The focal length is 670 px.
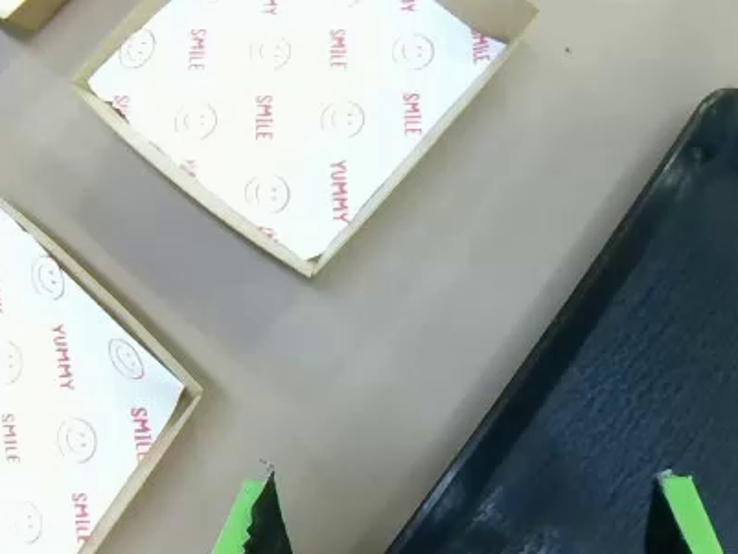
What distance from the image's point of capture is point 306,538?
23.8cm

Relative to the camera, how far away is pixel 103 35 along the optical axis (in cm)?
28.3

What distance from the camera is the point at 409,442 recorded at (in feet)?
0.807

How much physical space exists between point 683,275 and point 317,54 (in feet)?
0.599

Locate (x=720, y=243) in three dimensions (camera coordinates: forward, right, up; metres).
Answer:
(0.259, 0.150, 0.016)

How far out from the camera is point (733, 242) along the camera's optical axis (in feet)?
0.852

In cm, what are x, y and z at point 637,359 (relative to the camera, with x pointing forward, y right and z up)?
(24.7, 10.6, -3.2)

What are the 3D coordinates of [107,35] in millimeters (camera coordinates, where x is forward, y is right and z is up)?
(283, -124, 112)

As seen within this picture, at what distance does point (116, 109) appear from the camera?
0.273 metres

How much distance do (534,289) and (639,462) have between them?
3.19 inches

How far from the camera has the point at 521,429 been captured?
24.0 centimetres

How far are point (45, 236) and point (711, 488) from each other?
0.284 metres

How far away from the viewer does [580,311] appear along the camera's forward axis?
0.237 m

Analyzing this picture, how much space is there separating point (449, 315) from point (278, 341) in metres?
0.067

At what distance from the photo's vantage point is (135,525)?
0.782ft

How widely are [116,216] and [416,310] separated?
0.425ft

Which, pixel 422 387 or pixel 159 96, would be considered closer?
pixel 422 387

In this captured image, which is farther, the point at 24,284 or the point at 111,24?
the point at 111,24

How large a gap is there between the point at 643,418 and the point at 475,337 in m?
0.074

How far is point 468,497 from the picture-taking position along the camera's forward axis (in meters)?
0.234
